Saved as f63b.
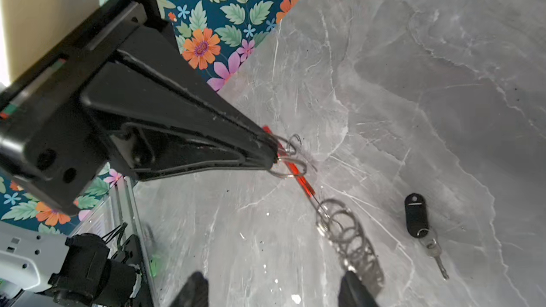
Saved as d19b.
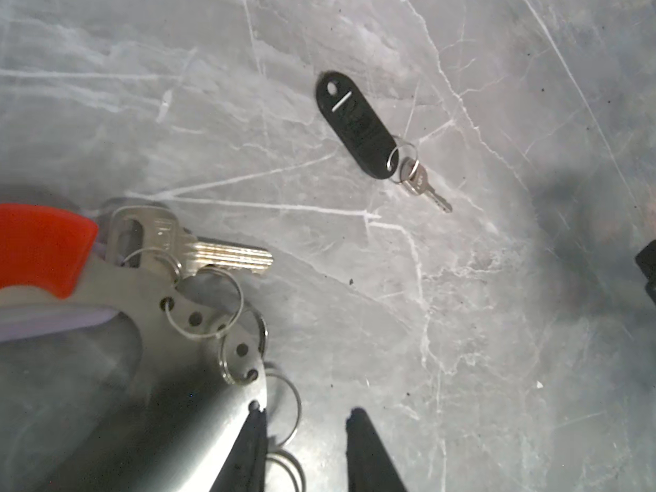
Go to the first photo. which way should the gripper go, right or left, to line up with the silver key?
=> right
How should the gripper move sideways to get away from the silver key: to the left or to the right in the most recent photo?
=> right
